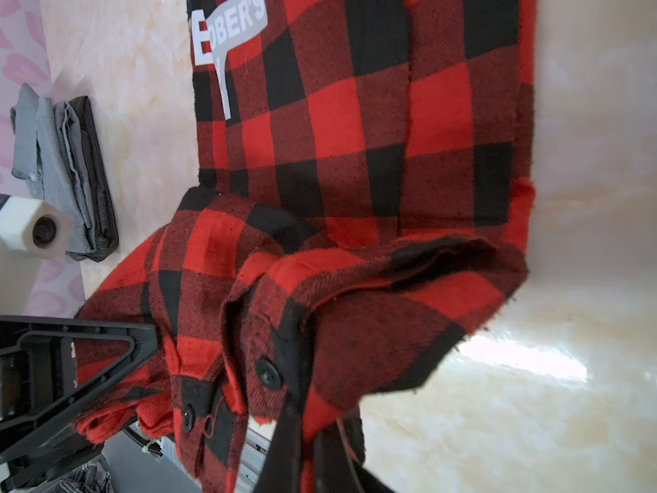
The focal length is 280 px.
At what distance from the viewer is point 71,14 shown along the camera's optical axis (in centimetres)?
38.4

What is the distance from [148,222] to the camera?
0.346 metres

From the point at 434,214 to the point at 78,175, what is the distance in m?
0.473

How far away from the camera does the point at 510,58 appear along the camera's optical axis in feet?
0.423

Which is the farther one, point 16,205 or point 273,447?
point 16,205

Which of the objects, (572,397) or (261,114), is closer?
(572,397)

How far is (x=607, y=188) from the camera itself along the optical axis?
131 mm

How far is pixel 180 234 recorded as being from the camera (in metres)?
0.155

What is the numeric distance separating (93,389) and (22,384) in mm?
33

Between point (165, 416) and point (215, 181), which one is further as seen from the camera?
point (215, 181)

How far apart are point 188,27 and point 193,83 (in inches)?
2.48

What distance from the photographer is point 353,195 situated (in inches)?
6.69

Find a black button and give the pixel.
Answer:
[268, 373]

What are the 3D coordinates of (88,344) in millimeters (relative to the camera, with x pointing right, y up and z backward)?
(-139, -53, -148)

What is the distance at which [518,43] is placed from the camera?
5.04 inches

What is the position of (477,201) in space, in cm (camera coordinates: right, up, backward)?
(7.1, 2.1, -14.2)

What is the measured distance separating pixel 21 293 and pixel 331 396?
215 mm

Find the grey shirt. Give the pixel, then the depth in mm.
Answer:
(55, 170), 362 mm

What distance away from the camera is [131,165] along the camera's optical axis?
349 mm
